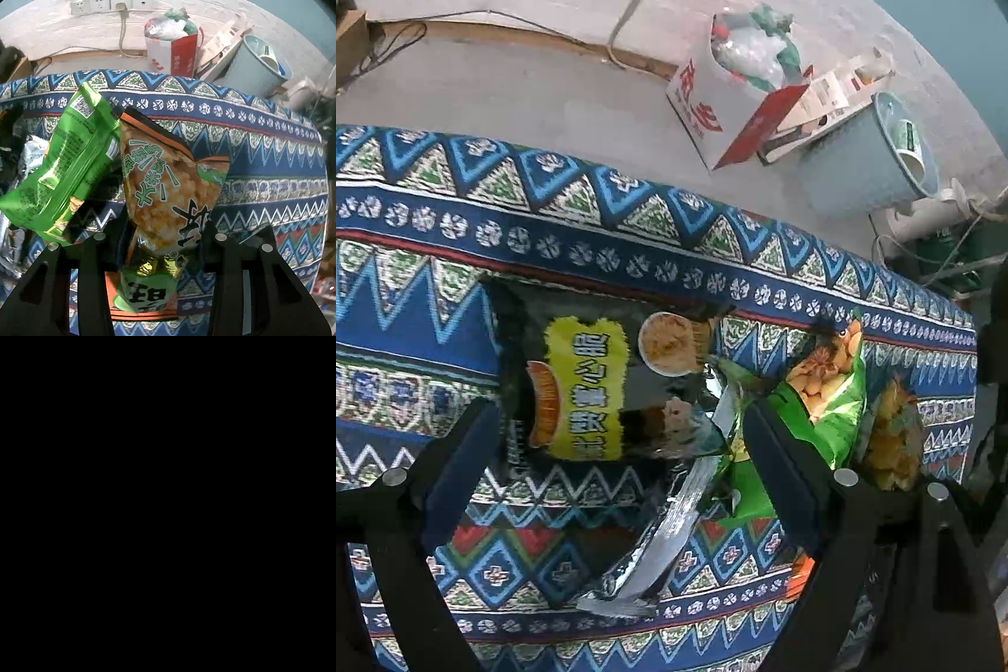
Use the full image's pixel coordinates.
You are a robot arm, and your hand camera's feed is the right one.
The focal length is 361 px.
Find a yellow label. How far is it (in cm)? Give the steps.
Position in the image: (586, 385)
Endpoints: (586, 323), (589, 461)
Span in the image = √((589 − 586)² + (461 − 323)²) = 138 px
True span ≈ 5.2 cm
Depth = focal length × true span ÷ span in the image = 361 × 5.2 ÷ 138 = 13.6 cm
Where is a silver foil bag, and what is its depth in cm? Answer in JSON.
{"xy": [668, 531], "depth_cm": 14.7}
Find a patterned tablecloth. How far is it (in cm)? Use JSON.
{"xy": [398, 274], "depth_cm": 13.4}
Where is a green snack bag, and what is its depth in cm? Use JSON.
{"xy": [826, 397], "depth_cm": 15.5}
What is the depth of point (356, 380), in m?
0.121
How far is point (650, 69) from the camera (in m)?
0.641
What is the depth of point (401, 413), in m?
0.129
